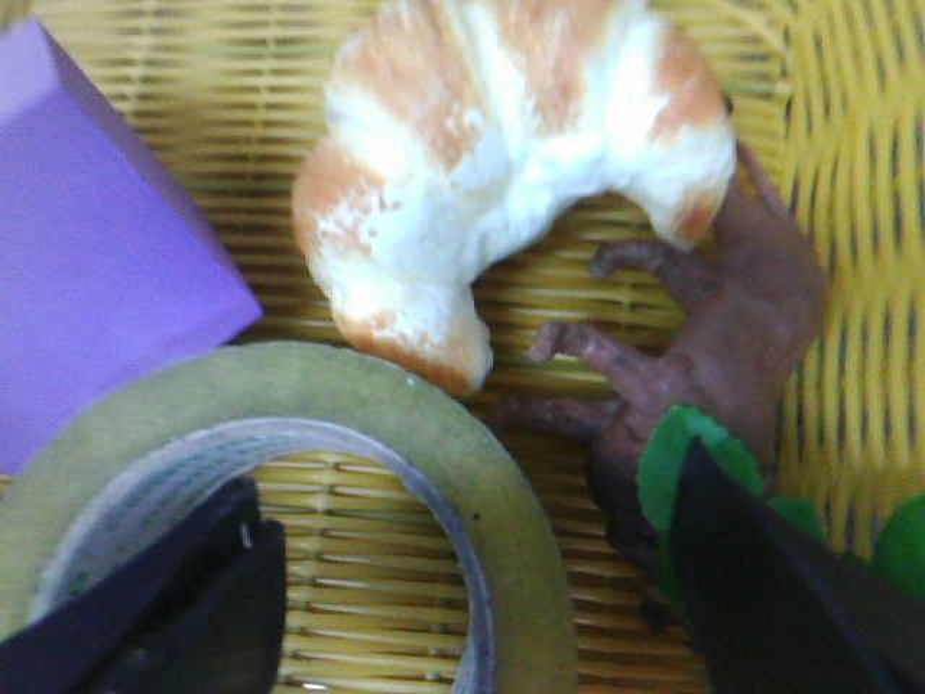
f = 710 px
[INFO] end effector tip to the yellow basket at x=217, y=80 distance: 16 centimeters
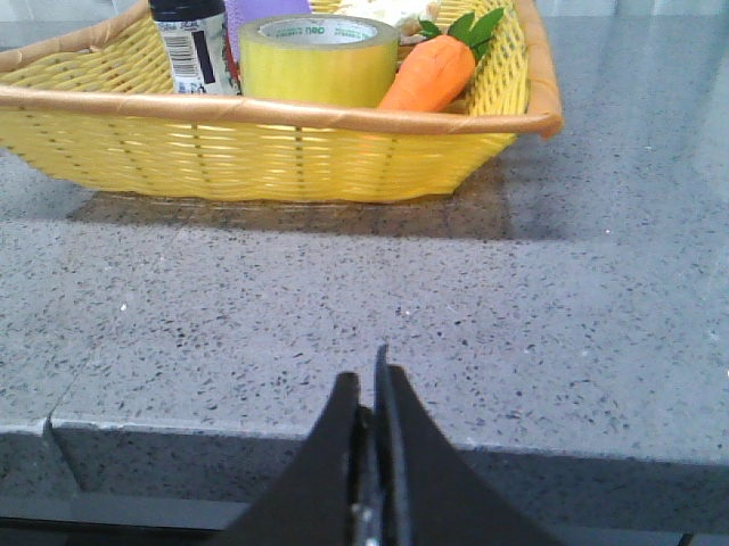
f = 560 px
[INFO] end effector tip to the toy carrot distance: 27 centimeters
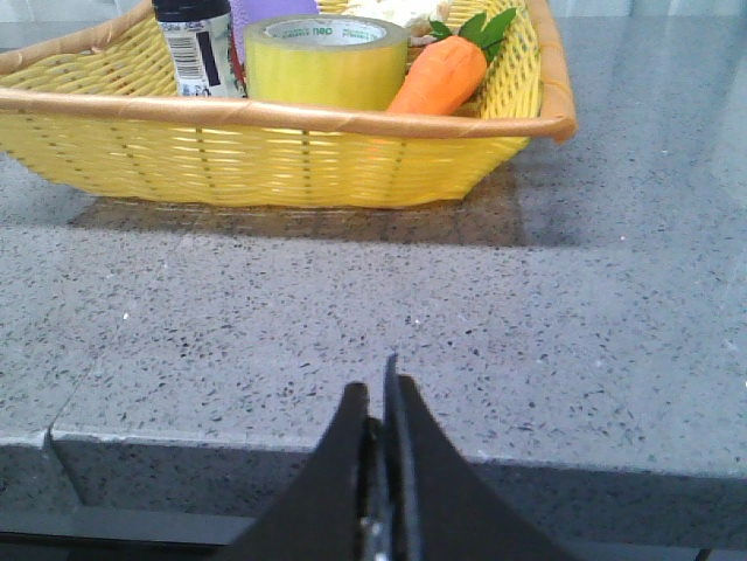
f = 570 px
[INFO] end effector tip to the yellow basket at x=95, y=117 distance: 20 centimeters
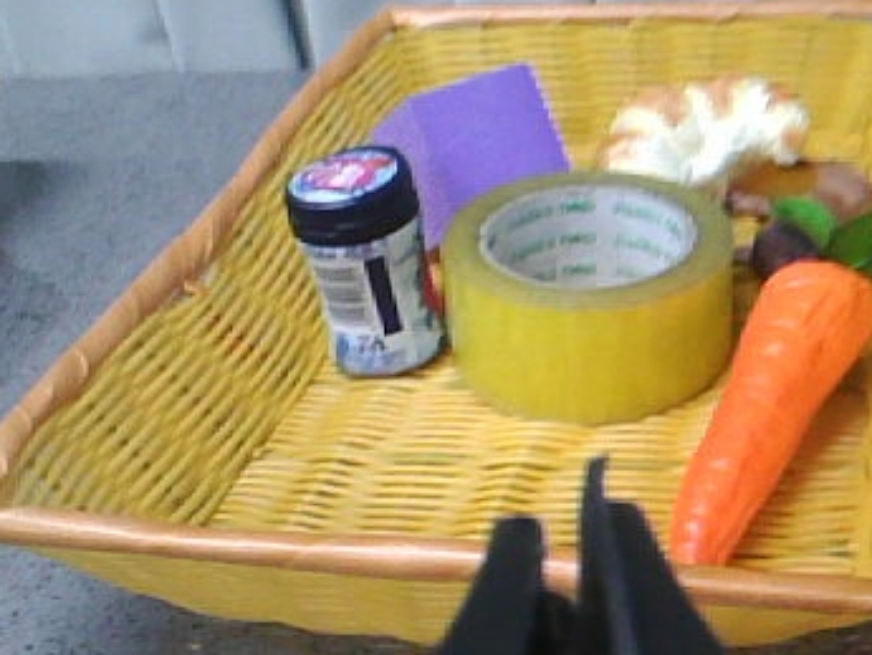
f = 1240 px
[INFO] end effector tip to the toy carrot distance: 31 centimeters
